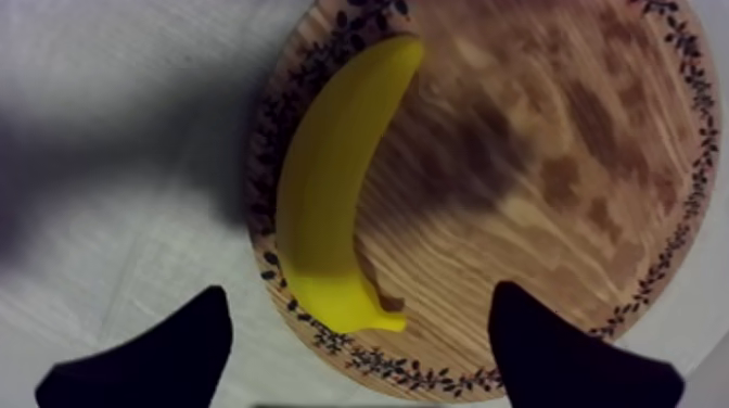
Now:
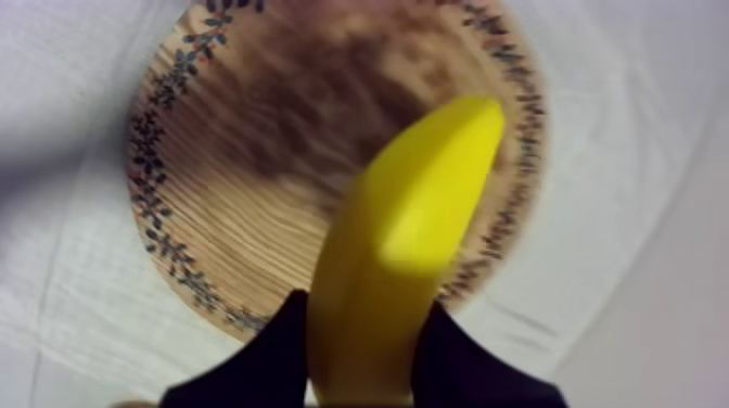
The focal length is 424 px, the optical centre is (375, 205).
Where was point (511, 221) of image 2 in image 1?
[667, 265]
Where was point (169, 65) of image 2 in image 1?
[325, 32]
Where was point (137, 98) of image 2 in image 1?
[272, 72]
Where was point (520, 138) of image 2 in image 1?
[693, 174]
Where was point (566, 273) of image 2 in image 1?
[693, 319]
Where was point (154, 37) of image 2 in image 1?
out of view
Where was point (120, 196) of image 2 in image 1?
[231, 204]
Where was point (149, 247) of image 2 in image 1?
[264, 273]
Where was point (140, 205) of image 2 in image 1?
[260, 219]
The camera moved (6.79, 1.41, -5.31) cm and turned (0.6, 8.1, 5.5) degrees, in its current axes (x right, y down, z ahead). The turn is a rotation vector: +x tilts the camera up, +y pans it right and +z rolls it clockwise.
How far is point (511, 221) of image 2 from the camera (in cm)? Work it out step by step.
In image 1: (667, 265)
Lens distortion: too large to triangulate
Depth by eye ≈ 33.2 cm
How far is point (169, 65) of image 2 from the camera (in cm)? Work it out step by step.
In image 1: (325, 32)
Lens distortion: too large to triangulate
Depth by eye ≈ 21.2 cm
